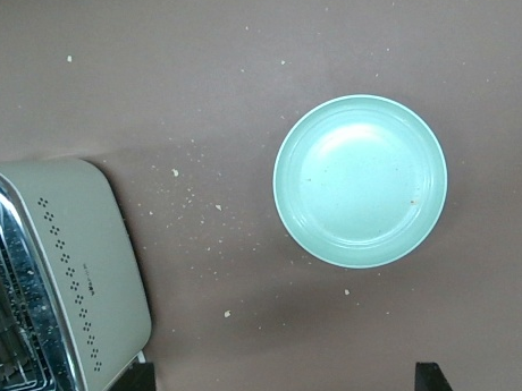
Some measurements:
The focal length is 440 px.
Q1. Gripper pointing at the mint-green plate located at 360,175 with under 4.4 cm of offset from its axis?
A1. No.

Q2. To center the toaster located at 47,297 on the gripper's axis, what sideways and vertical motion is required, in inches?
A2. Left 8.3 in; down 1.2 in.

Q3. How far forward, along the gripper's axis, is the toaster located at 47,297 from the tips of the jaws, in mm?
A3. Roughly 193 mm.

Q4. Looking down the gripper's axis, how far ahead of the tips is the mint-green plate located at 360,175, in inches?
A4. Roughly 14.3 in.

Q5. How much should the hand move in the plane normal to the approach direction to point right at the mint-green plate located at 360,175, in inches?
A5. Right 2.5 in; up 2.6 in.

